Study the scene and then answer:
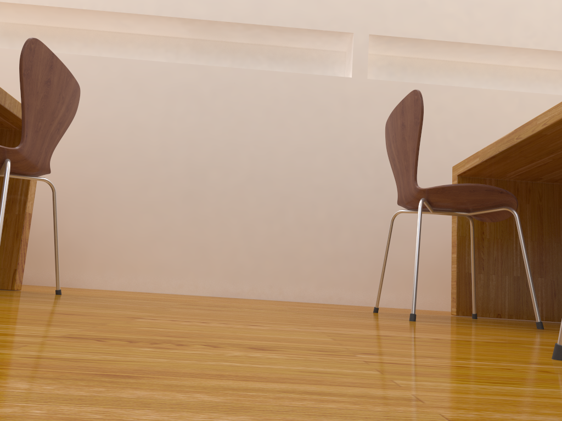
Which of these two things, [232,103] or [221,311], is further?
[232,103]

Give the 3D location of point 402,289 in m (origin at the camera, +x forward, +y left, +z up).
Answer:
(2.47, -0.62, -0.40)

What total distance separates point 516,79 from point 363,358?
289 cm

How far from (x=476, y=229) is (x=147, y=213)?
1.54 meters

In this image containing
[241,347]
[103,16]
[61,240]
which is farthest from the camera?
[103,16]

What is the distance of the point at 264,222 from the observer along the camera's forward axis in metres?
2.48

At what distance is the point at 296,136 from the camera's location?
8.40 ft

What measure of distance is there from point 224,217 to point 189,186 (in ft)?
0.79

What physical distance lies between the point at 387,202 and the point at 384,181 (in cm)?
11

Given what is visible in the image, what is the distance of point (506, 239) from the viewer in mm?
1937

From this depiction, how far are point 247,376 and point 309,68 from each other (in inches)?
105

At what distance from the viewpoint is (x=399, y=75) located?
288 centimetres

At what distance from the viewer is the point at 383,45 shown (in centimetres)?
278

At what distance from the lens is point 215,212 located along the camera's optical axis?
247cm

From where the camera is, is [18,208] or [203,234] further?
[203,234]

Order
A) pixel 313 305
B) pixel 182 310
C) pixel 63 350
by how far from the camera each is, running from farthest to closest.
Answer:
pixel 313 305, pixel 182 310, pixel 63 350

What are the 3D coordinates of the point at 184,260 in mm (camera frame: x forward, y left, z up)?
(2430, 484, -251)

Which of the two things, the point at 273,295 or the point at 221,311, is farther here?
the point at 273,295

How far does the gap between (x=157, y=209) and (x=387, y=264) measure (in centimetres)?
120

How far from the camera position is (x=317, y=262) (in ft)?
8.08

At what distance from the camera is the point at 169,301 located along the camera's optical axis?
156 cm

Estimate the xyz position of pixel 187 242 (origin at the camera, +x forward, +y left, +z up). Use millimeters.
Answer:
(2444, 470, -161)

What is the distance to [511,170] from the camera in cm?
183
